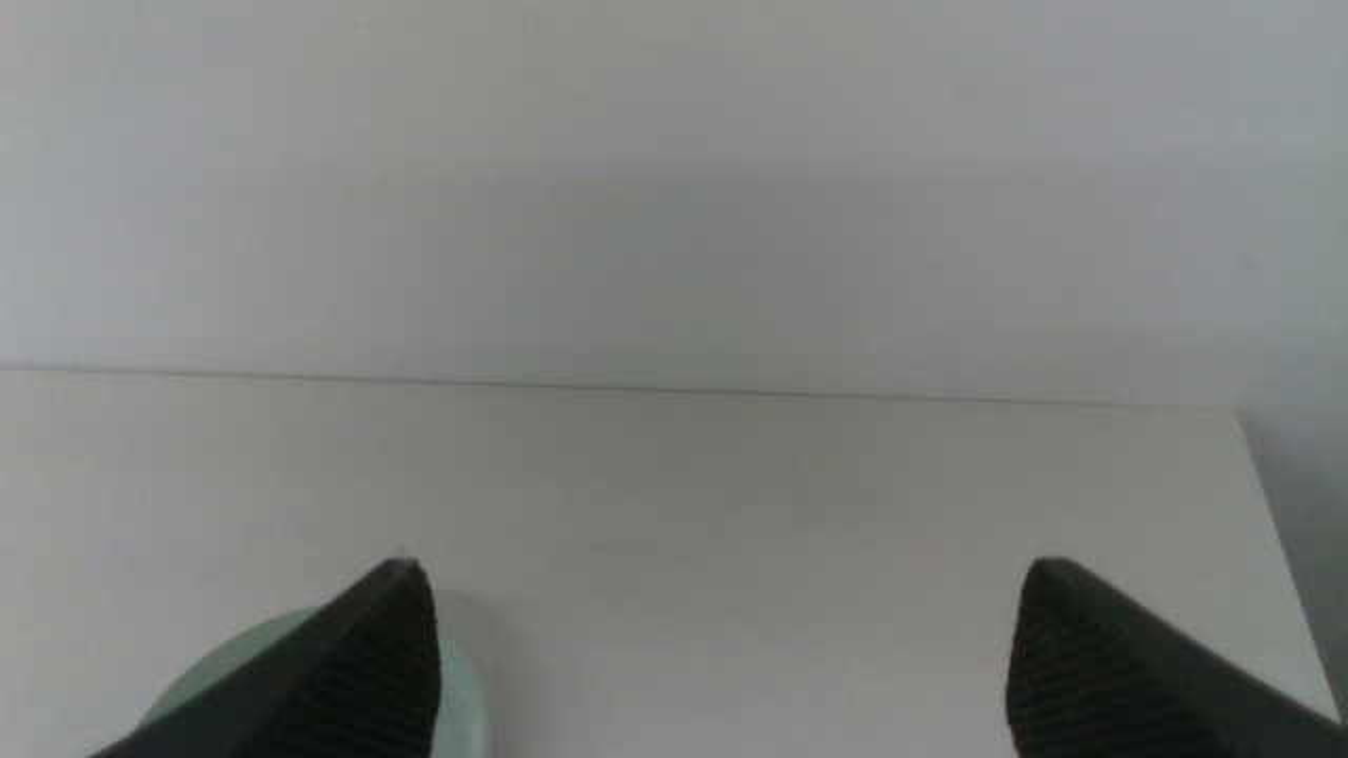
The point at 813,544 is zero centimetres above the tabletop.
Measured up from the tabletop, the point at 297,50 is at twenty-five centimetres.
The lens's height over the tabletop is forty-four centimetres.
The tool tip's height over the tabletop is thirty-four centimetres.
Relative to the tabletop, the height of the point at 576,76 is twenty-three centimetres.
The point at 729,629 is zero centimetres above the tabletop.
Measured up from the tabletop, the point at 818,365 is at three centimetres.
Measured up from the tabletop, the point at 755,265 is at eleven centimetres.
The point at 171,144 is twenty centimetres above the tabletop.
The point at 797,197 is sixteen centimetres above the tabletop.
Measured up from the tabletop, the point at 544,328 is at six centimetres.
